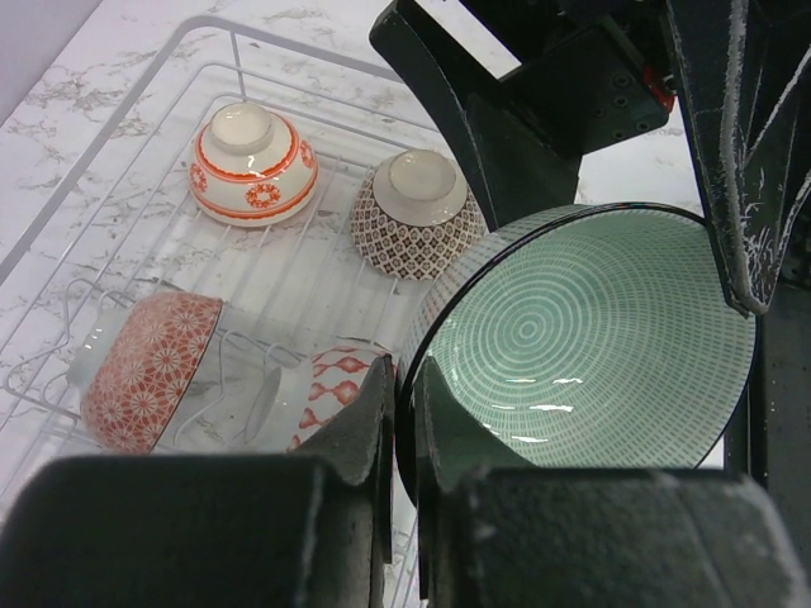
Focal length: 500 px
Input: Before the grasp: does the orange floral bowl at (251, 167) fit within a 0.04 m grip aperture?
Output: no
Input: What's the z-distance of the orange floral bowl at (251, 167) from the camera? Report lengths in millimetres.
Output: It's about 393 mm away.
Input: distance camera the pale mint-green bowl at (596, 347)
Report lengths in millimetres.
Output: Estimated at 176 mm.
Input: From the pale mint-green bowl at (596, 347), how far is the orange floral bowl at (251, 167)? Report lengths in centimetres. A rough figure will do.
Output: 32 cm or so.
